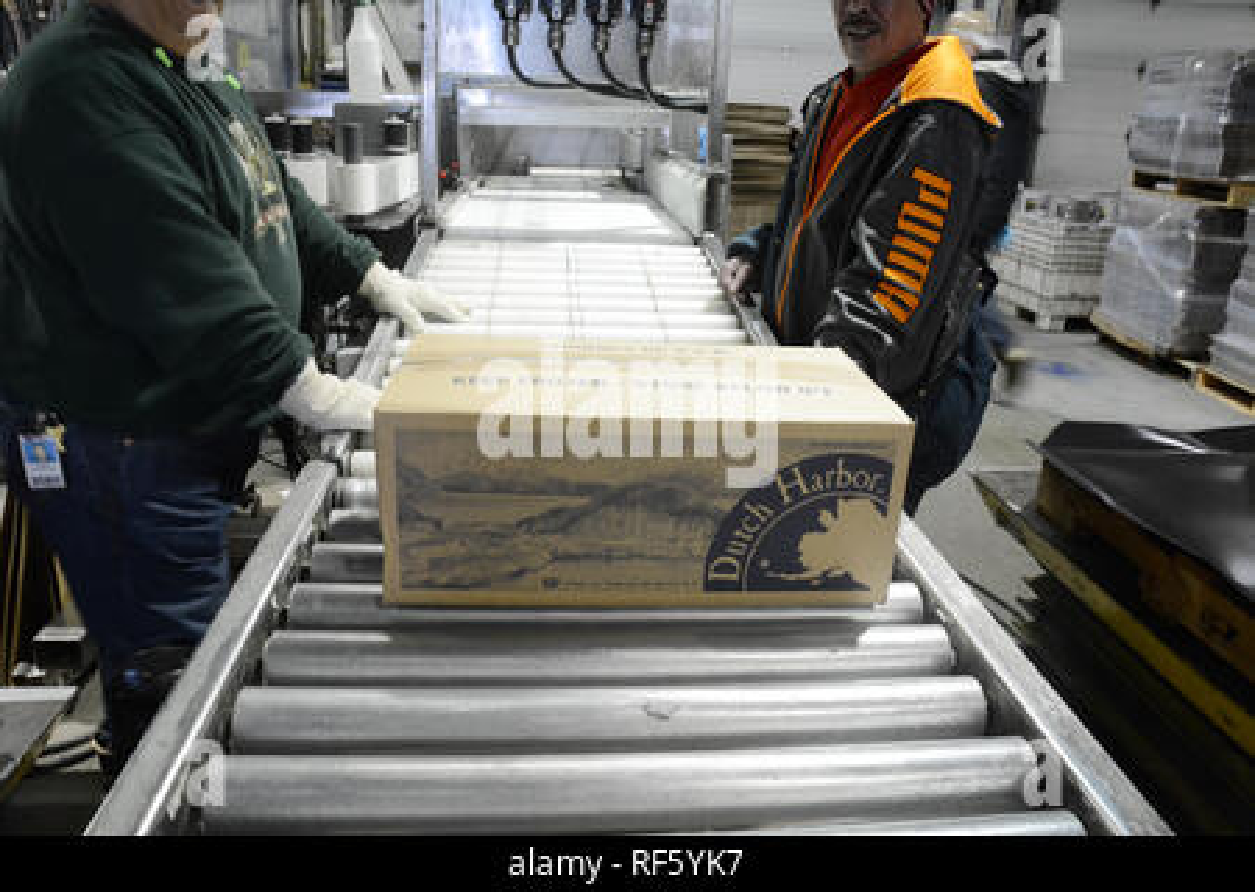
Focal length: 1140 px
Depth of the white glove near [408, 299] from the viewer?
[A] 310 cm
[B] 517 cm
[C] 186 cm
C
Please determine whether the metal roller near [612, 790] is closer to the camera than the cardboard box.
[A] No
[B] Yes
B
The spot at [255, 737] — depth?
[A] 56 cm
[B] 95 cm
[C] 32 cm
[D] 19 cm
B
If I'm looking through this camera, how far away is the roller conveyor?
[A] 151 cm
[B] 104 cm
B
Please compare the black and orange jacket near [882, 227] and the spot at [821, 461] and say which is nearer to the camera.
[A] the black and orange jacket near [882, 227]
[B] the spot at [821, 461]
B
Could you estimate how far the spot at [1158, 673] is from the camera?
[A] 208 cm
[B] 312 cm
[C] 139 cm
A
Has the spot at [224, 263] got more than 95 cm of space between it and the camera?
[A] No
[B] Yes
B
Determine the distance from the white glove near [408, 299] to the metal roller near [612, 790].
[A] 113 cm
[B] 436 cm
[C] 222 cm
A
